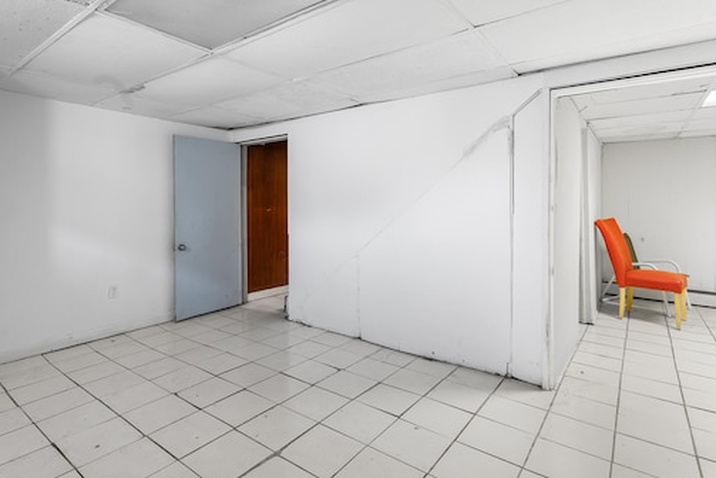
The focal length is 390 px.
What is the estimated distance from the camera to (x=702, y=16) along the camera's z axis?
205 centimetres

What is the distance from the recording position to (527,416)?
8.78ft

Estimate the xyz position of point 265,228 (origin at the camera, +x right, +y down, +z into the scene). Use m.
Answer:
(-1.44, -0.18, 5.91)

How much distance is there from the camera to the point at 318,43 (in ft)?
7.57

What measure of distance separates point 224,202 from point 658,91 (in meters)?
4.57

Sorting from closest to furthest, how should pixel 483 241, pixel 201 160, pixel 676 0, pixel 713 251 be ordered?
1. pixel 676 0
2. pixel 483 241
3. pixel 201 160
4. pixel 713 251

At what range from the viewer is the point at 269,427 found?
2439 millimetres

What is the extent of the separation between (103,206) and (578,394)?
15.1 ft

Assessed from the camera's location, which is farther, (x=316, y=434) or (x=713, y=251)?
(x=713, y=251)

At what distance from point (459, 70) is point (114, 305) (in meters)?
4.04

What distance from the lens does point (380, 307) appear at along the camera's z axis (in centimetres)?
391

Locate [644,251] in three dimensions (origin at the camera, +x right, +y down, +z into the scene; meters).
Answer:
(4.13, 0.16, 5.87)

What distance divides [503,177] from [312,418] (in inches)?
90.0

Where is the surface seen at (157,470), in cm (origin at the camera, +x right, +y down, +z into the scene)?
(-106, 121, 203)

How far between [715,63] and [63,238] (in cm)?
526

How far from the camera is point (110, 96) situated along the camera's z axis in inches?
132

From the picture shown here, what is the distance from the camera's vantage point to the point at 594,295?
4757 millimetres

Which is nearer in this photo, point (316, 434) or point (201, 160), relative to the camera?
point (316, 434)

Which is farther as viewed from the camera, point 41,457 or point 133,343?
point 133,343

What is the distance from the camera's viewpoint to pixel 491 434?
8.04ft

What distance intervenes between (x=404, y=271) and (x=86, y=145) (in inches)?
134

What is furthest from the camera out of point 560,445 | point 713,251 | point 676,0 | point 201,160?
point 713,251

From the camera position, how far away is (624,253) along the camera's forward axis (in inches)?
194
